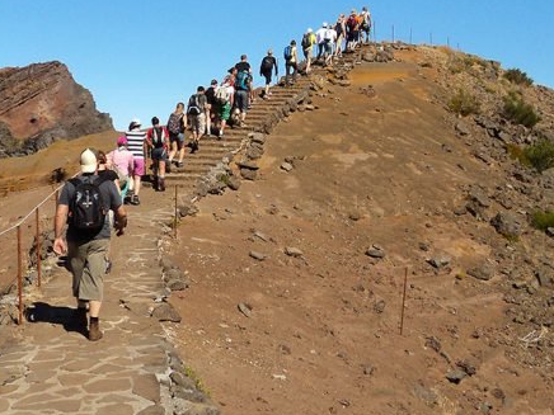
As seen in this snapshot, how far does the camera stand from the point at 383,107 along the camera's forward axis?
82.7ft

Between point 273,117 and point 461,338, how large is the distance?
37.9ft

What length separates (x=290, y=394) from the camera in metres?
9.41

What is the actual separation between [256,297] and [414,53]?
77.9 ft

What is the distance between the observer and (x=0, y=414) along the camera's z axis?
711cm

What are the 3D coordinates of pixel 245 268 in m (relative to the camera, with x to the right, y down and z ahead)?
(-0.60, 1.21, 13.71)

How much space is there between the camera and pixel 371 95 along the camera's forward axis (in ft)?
85.6

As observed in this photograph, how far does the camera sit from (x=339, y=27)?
31.3m

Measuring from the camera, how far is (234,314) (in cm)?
1156

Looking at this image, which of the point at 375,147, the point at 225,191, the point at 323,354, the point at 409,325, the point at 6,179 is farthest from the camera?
the point at 6,179

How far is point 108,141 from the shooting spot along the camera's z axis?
40.6 meters

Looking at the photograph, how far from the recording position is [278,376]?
9.90 meters

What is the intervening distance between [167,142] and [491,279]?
31.0 ft

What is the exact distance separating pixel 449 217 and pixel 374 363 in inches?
327

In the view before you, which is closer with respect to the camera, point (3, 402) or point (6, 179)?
point (3, 402)

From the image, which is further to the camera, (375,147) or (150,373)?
(375,147)

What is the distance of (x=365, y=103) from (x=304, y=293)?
13457 mm

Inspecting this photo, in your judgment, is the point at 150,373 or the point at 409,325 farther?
the point at 409,325

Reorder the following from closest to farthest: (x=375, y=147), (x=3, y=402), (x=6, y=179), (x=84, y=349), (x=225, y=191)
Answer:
(x=3, y=402) < (x=84, y=349) < (x=225, y=191) < (x=375, y=147) < (x=6, y=179)

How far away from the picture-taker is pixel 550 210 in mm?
20097

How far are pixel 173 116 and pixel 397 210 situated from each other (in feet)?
22.4

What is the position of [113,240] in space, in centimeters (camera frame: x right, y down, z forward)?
(-322, 64, 1382)

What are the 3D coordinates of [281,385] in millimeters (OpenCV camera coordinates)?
(82, 2473, 9614)
